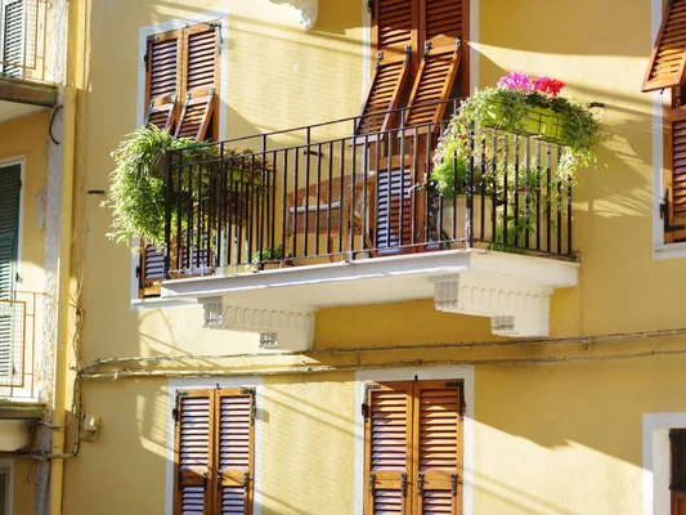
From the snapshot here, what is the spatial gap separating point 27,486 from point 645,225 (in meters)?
6.60

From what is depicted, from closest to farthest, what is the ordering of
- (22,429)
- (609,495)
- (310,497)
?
(609,495) → (310,497) → (22,429)

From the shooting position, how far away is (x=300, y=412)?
38.1 ft

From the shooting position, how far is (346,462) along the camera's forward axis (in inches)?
440

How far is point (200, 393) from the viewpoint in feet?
40.5

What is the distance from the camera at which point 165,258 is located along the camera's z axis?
11.2m

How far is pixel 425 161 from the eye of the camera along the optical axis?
35.0 ft

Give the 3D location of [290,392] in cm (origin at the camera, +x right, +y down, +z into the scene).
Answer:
(-40, 102, 1171)

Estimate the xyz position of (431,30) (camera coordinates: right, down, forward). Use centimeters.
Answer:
(63, -161, 1098)

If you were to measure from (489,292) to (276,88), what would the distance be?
324 cm

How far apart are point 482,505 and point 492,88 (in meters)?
2.78

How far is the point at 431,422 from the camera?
10644 millimetres

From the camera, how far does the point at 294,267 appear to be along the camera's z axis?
10503 mm

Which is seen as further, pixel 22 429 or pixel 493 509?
pixel 22 429

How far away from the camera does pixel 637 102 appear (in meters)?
9.74

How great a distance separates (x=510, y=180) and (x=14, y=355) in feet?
19.2

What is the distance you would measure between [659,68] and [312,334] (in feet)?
11.8

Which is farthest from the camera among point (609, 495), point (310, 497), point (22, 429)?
point (22, 429)

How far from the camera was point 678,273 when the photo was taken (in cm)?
940

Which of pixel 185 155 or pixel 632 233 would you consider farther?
pixel 185 155

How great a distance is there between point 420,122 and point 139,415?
147 inches

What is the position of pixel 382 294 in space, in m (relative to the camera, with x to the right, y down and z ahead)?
(0.28, 0.26, 10.76)

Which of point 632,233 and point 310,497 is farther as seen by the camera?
point 310,497
